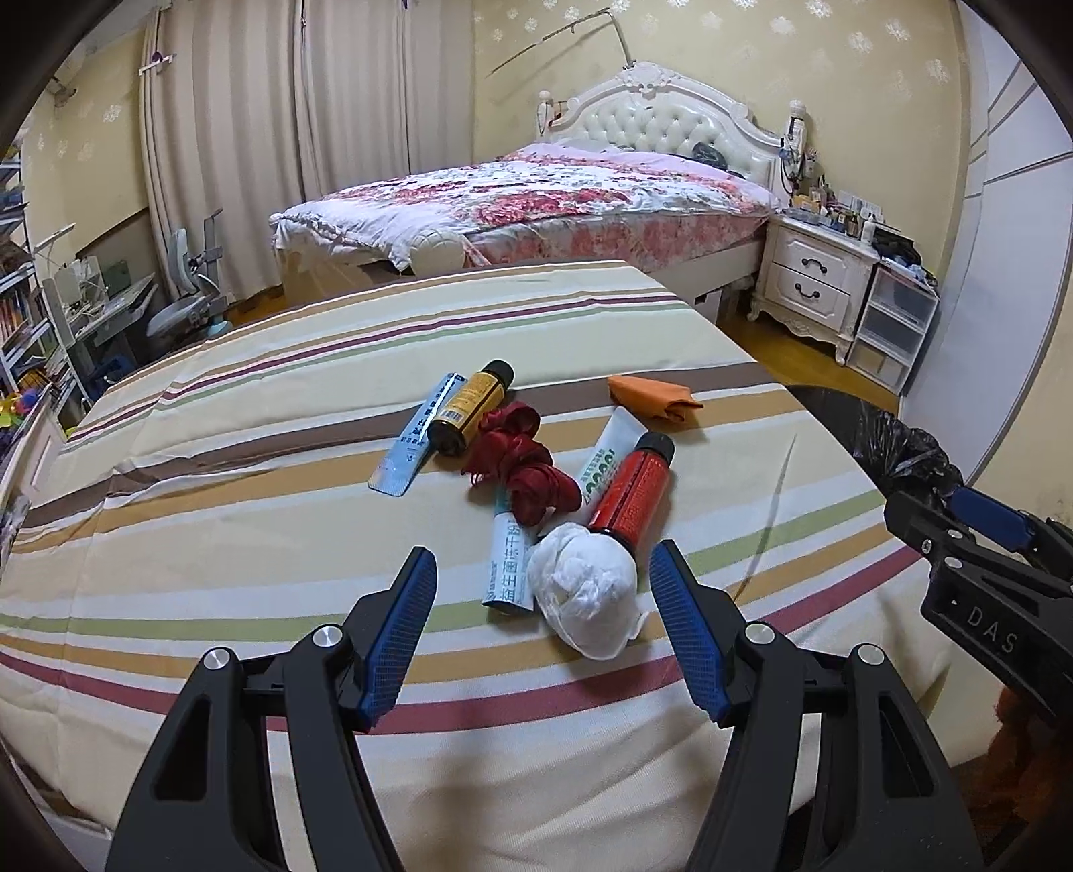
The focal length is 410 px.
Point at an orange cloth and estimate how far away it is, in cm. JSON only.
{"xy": [654, 398], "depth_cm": 22.2}
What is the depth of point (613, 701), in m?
0.125
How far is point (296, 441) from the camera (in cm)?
23.0
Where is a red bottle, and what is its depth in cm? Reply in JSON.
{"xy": [634, 489], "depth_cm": 17.1}
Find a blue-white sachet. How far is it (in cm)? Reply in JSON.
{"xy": [420, 437], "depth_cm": 21.9}
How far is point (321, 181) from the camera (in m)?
2.024
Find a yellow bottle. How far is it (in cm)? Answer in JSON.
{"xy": [469, 406], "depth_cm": 21.6}
